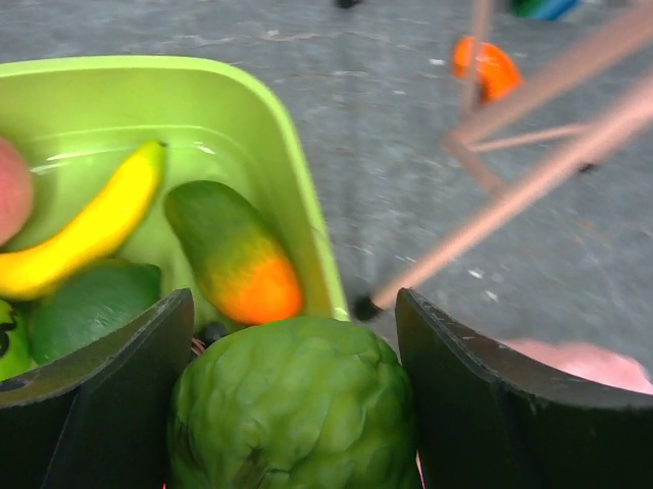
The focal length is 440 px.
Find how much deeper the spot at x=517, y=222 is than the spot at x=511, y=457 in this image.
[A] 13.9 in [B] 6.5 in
A
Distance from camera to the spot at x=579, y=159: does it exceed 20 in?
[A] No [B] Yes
A
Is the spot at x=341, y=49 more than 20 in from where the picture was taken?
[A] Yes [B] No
B
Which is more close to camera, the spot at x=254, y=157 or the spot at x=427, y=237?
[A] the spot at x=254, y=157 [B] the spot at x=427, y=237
A
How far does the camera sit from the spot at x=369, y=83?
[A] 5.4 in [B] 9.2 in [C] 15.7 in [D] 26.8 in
C
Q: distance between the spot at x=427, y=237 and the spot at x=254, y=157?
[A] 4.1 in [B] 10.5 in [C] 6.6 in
C
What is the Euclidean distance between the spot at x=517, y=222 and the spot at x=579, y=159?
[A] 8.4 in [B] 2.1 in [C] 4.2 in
A
